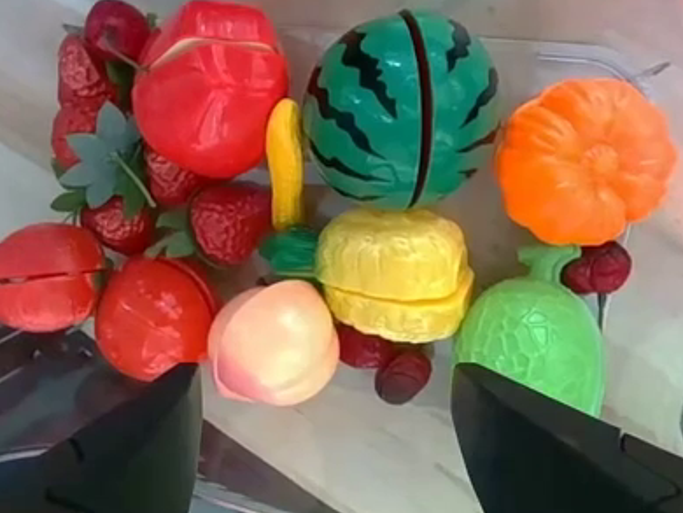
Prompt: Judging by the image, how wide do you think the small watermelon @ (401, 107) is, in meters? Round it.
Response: 0.06 meters

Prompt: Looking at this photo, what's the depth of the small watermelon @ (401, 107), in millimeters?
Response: 161 millimeters

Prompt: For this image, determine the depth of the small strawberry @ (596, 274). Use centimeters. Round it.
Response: 19 centimeters

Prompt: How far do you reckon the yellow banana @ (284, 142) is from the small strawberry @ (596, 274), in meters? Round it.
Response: 0.11 meters

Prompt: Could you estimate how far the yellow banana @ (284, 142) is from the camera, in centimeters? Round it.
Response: 19 centimeters

